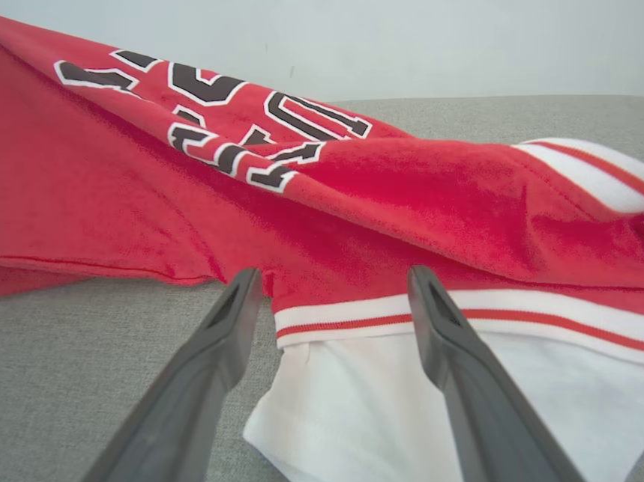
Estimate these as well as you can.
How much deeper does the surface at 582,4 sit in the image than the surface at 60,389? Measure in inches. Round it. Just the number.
12
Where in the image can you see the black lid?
not in this picture
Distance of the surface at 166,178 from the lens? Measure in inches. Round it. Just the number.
8
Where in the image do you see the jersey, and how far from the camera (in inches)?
91,195, 9 inches
